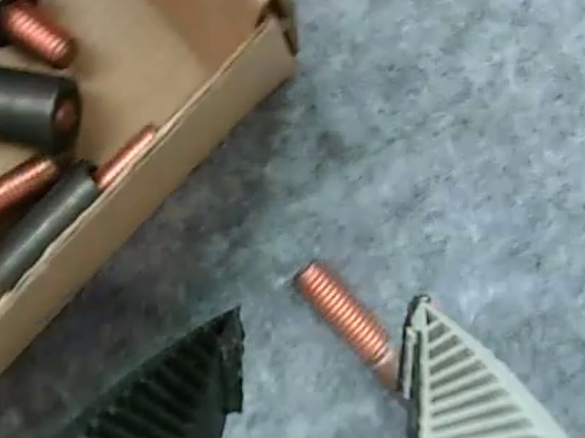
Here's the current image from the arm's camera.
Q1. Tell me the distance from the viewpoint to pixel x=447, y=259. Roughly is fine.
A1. 6 inches.

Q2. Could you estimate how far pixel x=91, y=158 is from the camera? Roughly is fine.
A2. 6 inches.

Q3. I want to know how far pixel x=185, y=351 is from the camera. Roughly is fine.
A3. 5 inches.

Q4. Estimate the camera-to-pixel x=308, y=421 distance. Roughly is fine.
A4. 7 inches.

